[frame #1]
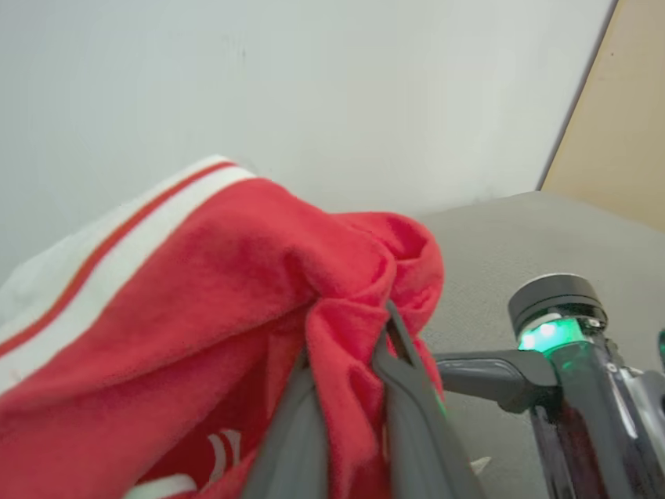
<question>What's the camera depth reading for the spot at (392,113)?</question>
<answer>about 85.2 centimeters</answer>
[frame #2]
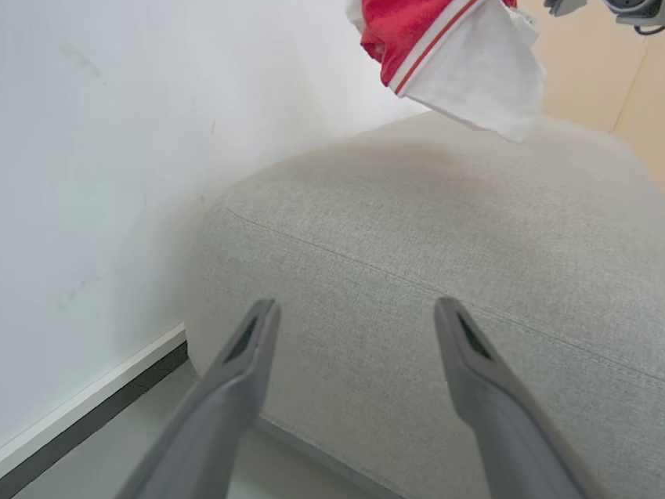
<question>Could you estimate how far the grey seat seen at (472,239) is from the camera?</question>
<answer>about 33.6 centimeters</answer>
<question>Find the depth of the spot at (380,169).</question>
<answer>about 43.7 centimeters</answer>
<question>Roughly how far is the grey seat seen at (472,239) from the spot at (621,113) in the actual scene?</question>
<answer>about 148.4 centimeters</answer>
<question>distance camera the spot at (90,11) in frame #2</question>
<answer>about 36.0 centimeters</answer>
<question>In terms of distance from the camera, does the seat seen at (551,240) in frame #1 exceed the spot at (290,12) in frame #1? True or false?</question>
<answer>true</answer>
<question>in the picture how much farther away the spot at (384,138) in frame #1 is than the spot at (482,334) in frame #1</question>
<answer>about 36.5 centimeters</answer>
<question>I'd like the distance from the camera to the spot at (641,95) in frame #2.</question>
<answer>about 132.7 centimeters</answer>
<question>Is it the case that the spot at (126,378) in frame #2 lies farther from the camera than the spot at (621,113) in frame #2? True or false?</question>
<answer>false</answer>
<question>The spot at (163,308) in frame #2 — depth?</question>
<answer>about 55.2 centimeters</answer>
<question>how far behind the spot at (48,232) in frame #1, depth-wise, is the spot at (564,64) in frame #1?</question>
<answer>about 65.9 centimeters</answer>
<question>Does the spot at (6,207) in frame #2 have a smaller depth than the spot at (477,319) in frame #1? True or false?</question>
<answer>true</answer>
